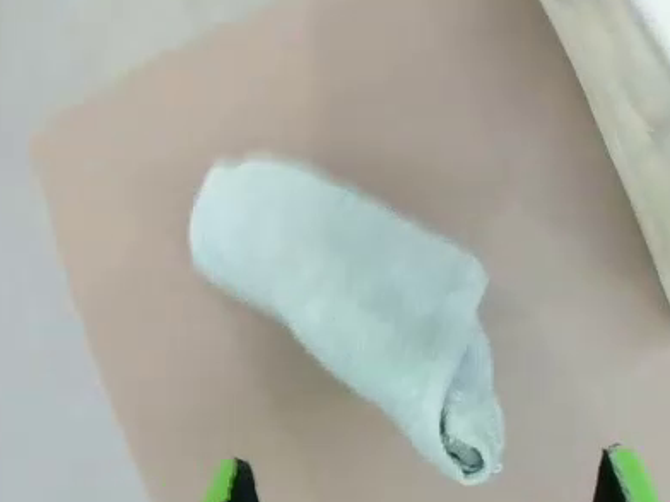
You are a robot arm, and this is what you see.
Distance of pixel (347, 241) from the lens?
approx. 318 mm
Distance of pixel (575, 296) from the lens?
approx. 382 mm
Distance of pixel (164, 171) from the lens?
approx. 419 mm
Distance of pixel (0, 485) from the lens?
approx. 1378 mm
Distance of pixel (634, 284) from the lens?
approx. 377 mm
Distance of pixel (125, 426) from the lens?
approx. 417 mm
